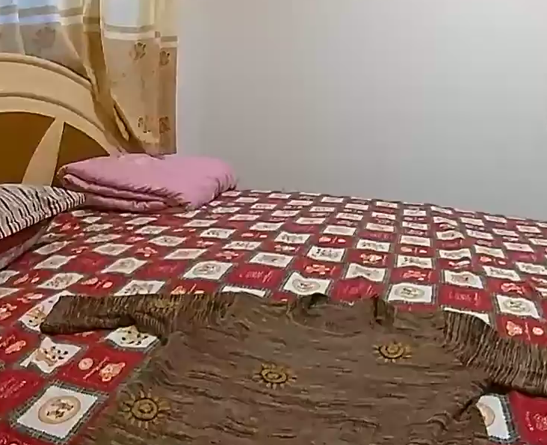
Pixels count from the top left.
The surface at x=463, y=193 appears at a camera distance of 233 centimetres.
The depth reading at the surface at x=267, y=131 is 249 centimetres.
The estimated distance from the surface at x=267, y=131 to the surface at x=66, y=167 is 126 centimetres.
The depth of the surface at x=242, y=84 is 246 centimetres.
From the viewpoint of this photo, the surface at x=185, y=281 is 82 centimetres away.
